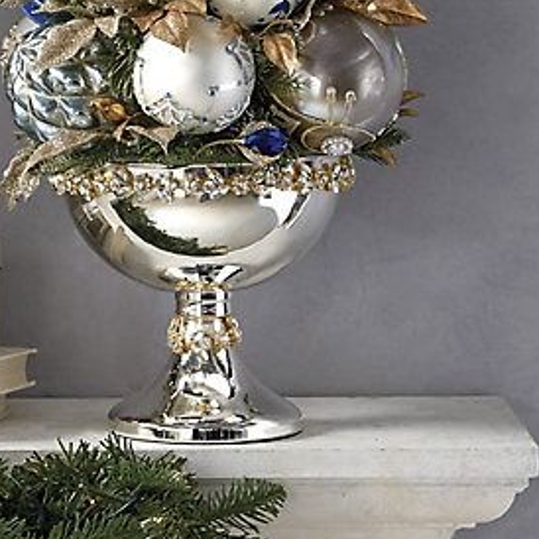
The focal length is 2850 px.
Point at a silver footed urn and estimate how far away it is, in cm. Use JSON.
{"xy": [203, 276], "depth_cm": 189.6}
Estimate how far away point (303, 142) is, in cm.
184.6
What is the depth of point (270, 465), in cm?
185.0
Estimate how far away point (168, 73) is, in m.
1.805
